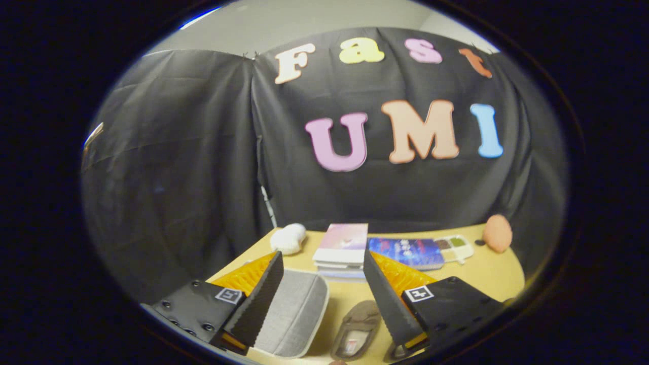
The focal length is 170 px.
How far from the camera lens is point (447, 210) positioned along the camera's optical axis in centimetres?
72.2

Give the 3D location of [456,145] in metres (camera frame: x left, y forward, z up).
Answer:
(-0.625, 0.611, 0.244)

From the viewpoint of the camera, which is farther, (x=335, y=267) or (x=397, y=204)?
(x=397, y=204)

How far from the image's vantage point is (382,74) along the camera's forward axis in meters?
0.613

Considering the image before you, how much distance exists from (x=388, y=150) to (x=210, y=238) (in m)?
0.979

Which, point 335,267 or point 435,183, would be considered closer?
point 335,267

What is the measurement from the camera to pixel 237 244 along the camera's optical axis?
75.9cm

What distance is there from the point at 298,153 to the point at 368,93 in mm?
528

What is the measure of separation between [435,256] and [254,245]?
30.19 inches

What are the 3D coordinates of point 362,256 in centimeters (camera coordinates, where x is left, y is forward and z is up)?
(-10.0, 44.9, -23.0)

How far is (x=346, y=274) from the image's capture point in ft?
1.485

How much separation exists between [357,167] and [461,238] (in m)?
0.638

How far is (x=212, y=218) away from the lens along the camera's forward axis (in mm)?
640

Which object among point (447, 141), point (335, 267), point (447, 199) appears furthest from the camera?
point (447, 199)

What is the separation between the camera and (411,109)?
0.631 metres

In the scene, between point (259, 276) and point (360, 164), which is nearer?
point (259, 276)

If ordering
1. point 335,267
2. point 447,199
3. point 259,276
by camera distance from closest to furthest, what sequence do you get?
point 259,276 < point 335,267 < point 447,199

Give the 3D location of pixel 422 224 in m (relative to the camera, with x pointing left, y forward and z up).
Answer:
(-0.512, 0.795, -0.221)

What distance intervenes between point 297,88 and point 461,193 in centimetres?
109.9

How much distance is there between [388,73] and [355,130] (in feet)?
1.347

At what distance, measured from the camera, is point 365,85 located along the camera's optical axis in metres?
0.663

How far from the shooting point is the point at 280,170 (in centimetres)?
92.4

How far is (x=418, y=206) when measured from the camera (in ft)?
2.543
